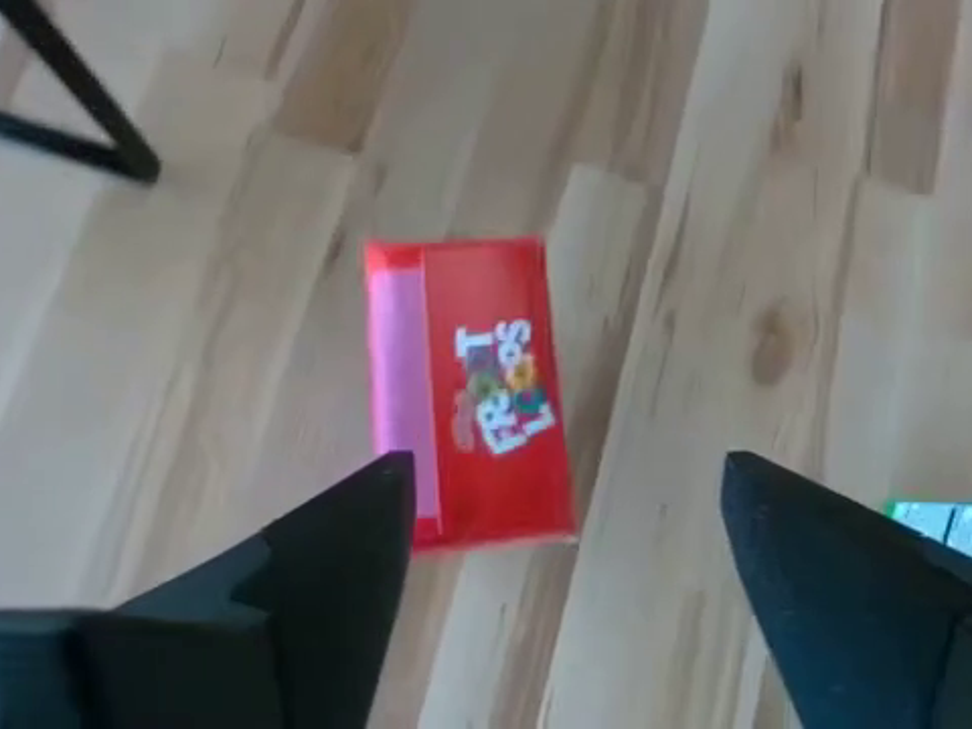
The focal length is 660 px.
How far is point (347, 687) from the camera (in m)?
0.076
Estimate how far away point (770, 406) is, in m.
0.292
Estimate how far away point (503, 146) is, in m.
0.290
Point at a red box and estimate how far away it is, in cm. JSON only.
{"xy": [466, 408], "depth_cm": 14.7}
